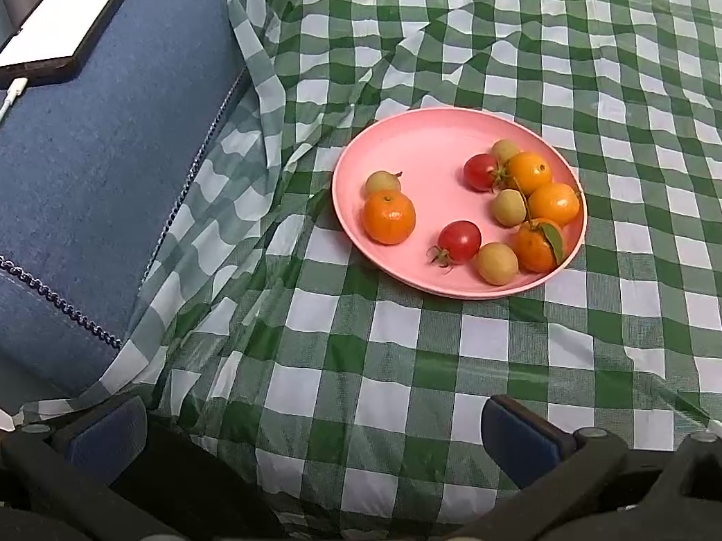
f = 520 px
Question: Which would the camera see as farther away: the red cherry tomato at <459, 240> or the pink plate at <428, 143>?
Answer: The pink plate.

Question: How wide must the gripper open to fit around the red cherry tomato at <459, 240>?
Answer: About 3.0 cm.

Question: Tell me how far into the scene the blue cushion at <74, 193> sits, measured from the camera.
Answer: About 27.4 cm.

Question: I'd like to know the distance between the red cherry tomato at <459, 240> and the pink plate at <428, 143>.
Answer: About 12.3 cm.

